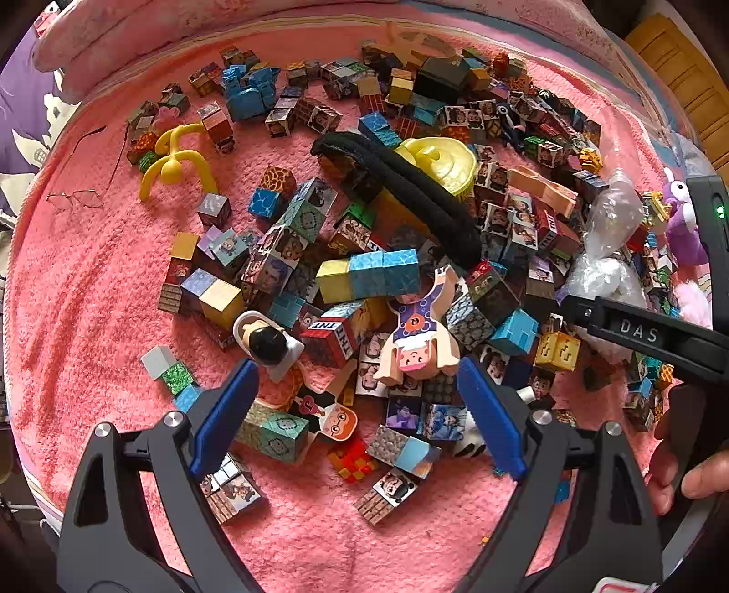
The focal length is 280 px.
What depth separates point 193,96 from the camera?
9.81 inches

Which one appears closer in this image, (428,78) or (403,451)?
(403,451)

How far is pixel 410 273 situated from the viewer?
16.0 cm

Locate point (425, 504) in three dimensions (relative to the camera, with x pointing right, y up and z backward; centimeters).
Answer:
(4.6, -15.1, -15.2)

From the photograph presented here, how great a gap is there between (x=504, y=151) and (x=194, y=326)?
1.073ft

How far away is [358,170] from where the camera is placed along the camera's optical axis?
195mm

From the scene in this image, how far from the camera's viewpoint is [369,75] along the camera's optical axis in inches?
9.36

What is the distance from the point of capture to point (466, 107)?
22.7 centimetres

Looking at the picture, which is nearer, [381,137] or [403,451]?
[403,451]

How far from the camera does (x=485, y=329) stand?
146 millimetres

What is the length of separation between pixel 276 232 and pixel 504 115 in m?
0.266

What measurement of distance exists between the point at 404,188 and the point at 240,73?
0.206 metres

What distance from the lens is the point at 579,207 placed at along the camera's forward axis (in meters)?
0.190

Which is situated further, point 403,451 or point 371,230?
point 371,230

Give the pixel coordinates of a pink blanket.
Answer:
(90,297)

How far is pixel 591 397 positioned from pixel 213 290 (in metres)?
0.320

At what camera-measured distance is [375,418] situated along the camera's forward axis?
0.566 feet

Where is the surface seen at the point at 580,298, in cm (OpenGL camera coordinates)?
(14.6, -0.5, -14.5)
